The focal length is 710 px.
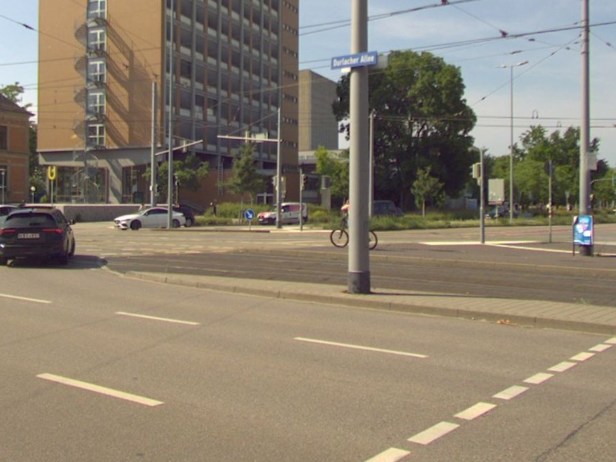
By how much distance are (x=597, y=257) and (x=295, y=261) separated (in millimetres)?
9100

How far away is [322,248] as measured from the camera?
27076mm

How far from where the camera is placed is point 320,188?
77.6m

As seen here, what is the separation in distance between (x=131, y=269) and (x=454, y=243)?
59.3ft

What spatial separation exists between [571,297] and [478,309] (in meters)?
4.22

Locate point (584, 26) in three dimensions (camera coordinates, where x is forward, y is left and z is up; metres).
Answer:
(22.93, -8.37, 6.14)

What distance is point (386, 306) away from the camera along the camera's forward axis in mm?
10759

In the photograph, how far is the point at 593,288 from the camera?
15.5 m

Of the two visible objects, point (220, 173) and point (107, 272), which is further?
point (220, 173)

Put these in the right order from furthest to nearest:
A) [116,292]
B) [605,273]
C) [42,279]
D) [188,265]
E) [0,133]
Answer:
[0,133] > [188,265] > [605,273] > [42,279] > [116,292]

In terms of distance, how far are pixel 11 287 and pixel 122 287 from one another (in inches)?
86.4

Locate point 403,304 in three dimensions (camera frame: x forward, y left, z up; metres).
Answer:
(10.61, -1.33, -1.02)

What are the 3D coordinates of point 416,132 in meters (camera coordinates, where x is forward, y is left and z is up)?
(82.09, -11.97, 10.90)

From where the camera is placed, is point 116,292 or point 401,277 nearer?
point 116,292

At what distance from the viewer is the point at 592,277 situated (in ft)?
57.8

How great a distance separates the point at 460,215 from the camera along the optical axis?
8057 centimetres

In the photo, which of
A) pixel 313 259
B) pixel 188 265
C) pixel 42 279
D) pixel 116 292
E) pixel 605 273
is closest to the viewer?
pixel 116 292

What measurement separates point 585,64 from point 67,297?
17869 mm

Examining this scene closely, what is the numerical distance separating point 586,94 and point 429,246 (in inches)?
328

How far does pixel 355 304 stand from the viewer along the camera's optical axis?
1095 cm

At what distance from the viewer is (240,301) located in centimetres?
1146

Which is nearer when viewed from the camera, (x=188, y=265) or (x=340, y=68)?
(x=340, y=68)

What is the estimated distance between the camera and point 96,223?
5765 cm
